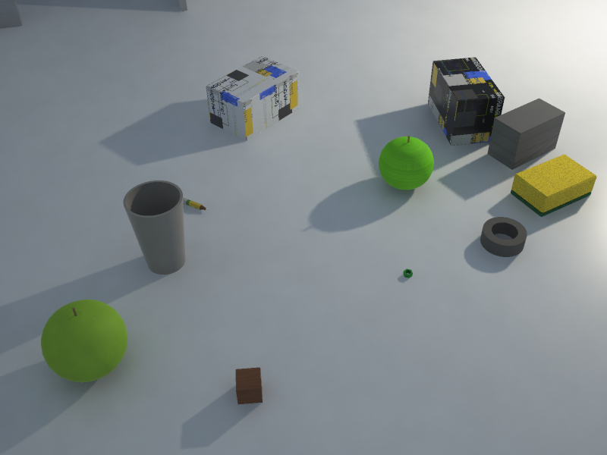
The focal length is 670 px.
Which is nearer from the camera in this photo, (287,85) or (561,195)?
(561,195)

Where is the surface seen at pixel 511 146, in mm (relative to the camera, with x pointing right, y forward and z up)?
(289, 932, 112)

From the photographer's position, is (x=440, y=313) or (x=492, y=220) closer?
(x=440, y=313)

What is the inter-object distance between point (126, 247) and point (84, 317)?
0.196m

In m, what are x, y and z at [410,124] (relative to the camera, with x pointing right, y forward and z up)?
(0.166, 1.038, 0.159)

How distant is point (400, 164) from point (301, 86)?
12.89 inches

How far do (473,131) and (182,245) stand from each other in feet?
1.523

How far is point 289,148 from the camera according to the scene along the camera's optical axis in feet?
3.268

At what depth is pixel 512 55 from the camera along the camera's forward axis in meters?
1.200

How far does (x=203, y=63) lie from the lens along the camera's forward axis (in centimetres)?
119.8

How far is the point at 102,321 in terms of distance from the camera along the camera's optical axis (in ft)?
2.160

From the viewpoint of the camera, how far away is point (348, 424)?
648 mm

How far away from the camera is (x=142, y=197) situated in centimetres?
78.1

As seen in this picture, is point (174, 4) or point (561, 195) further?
point (174, 4)

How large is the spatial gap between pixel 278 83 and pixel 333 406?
529 millimetres

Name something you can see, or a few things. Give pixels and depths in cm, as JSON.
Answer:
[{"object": "cup", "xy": [158, 229], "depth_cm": 74.5}, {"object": "block", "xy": [525, 133], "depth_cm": 91.3}, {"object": "sponge", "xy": [553, 185], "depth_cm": 86.6}, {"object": "box", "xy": [253, 97], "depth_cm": 98.0}]

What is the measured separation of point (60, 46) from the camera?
125.6 centimetres

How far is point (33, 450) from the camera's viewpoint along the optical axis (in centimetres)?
63.3
